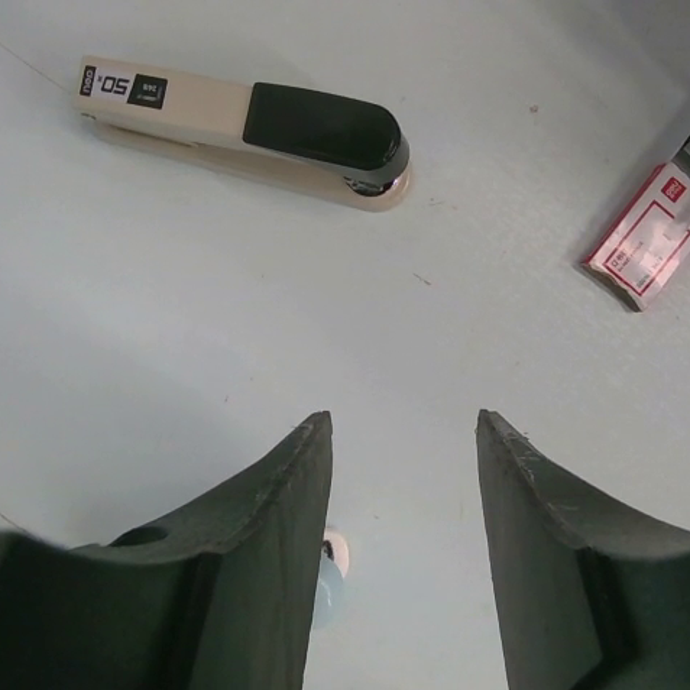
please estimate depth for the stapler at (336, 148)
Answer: 226mm
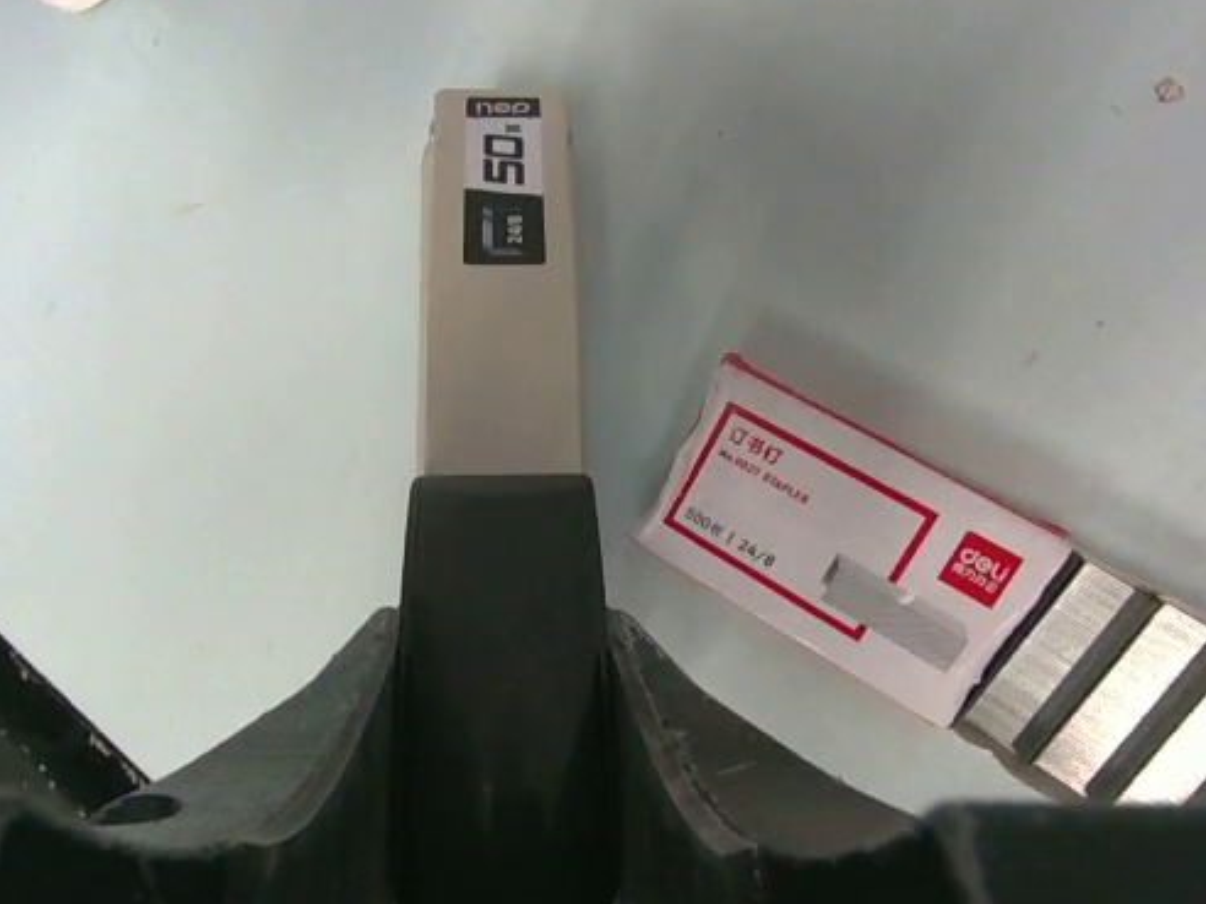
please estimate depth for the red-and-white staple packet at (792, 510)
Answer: 172mm
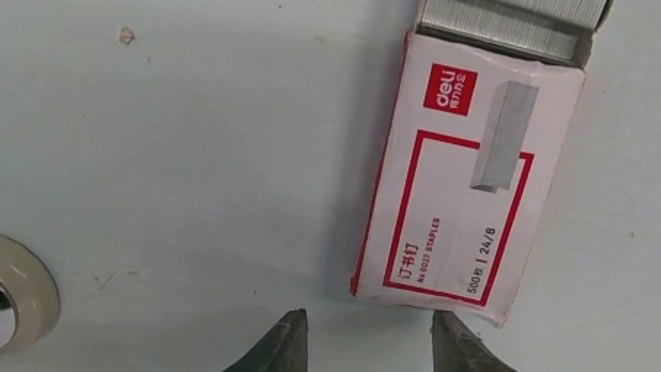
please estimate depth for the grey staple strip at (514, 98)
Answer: 120mm
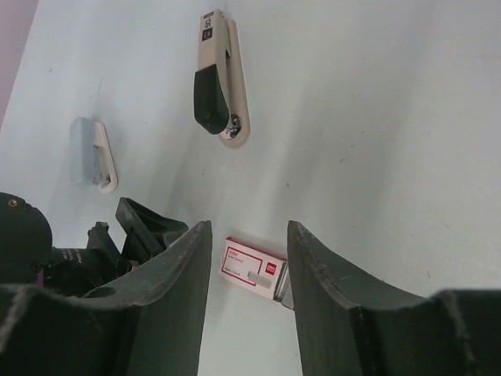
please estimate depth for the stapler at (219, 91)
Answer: 322mm
